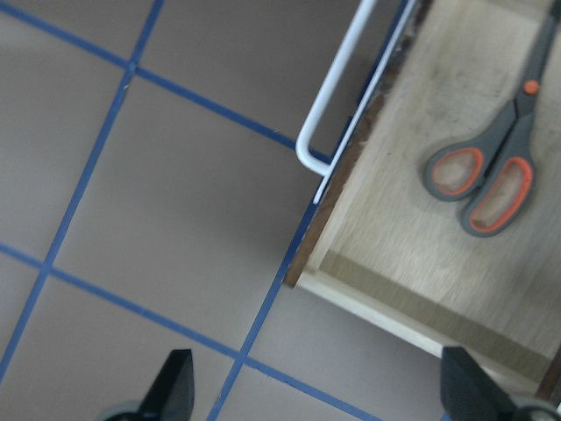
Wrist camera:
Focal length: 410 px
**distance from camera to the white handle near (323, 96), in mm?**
291

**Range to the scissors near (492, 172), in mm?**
312

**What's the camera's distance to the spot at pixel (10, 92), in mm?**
439

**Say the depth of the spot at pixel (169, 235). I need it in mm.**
447

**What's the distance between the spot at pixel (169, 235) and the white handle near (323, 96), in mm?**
246

